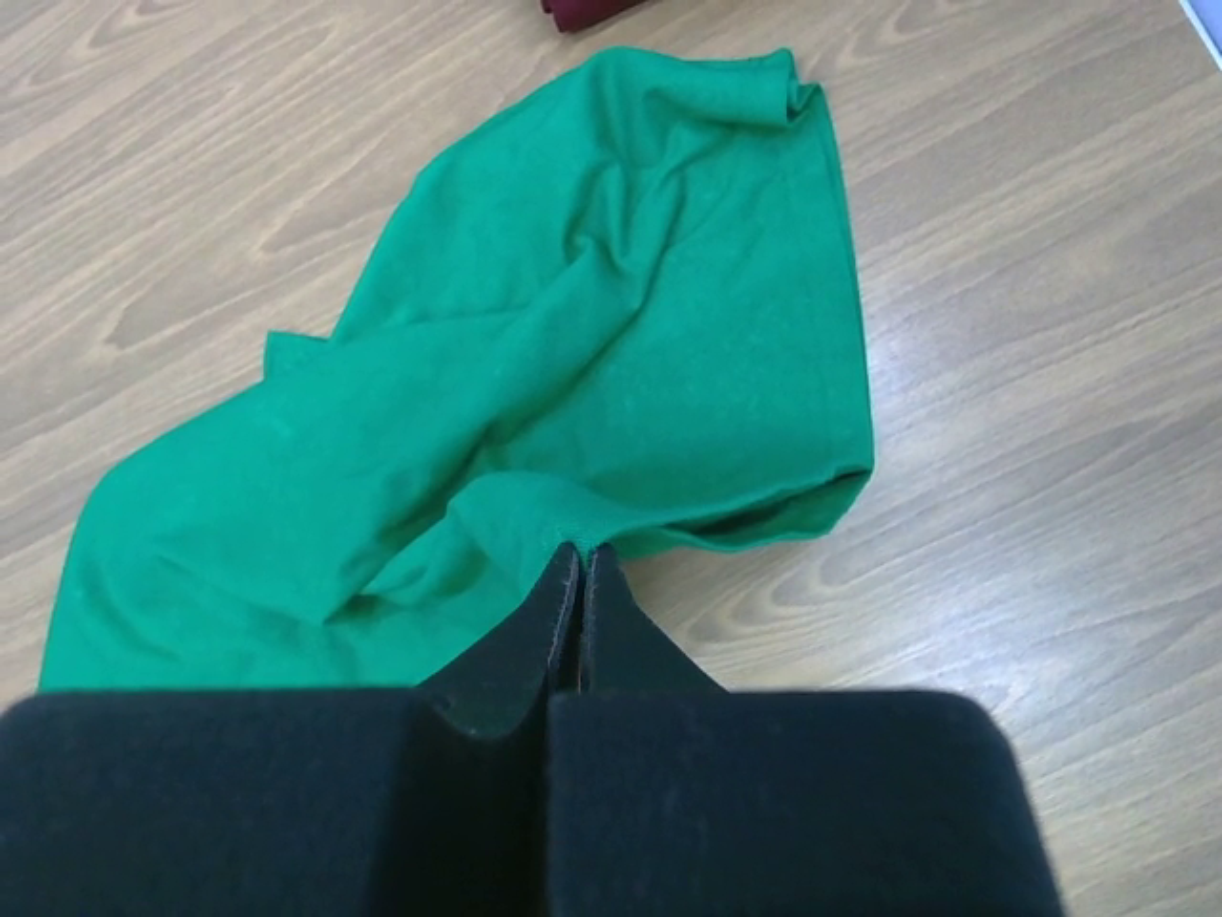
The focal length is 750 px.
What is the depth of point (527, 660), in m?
0.09
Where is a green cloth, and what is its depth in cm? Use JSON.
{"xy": [596, 342], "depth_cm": 35.1}
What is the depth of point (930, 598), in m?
0.33
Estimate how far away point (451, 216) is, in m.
0.38
